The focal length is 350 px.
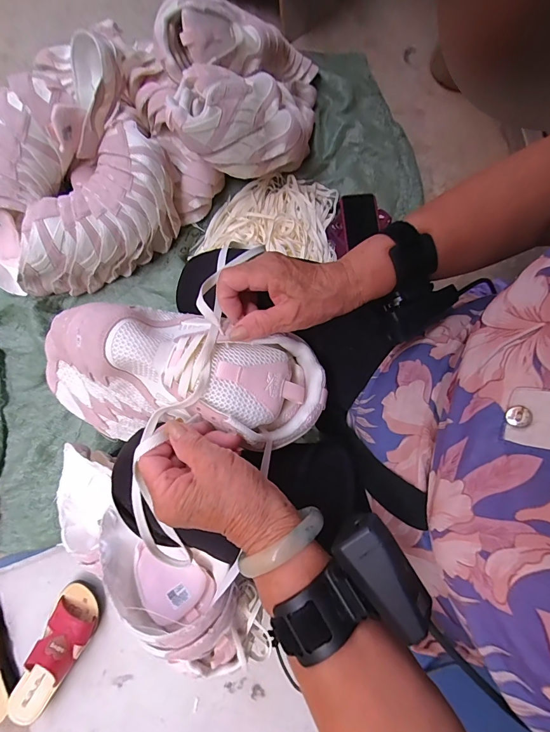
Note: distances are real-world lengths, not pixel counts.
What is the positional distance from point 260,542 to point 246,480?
39 mm

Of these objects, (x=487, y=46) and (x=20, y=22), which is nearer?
(x=487, y=46)

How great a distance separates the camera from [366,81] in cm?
92.7

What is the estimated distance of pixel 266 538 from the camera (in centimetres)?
22.9

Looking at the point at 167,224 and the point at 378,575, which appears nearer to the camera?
the point at 378,575

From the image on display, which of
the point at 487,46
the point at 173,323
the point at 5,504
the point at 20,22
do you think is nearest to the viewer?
the point at 173,323

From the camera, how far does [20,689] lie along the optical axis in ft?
2.060

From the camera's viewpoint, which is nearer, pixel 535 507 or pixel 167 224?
pixel 535 507

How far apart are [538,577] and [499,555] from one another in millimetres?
19

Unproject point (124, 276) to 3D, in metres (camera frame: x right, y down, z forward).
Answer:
(-0.338, -0.200, 0.794)

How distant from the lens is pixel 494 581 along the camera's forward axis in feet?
0.594

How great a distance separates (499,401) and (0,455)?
2.862 ft

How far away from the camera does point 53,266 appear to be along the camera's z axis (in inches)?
27.06

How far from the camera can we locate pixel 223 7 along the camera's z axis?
64.1 cm

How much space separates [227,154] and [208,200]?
0.144m

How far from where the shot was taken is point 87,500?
0.624m

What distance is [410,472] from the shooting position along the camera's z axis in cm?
28.3

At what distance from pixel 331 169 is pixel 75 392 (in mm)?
787

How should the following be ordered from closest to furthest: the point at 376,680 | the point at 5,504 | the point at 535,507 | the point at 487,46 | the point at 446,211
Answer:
the point at 535,507, the point at 376,680, the point at 446,211, the point at 487,46, the point at 5,504

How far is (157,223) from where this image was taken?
0.720 metres

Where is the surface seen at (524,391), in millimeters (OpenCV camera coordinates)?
(143, 14, 203)

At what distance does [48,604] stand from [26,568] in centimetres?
8.3

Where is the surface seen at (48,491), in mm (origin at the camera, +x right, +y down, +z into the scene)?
(-458, 255, 716)
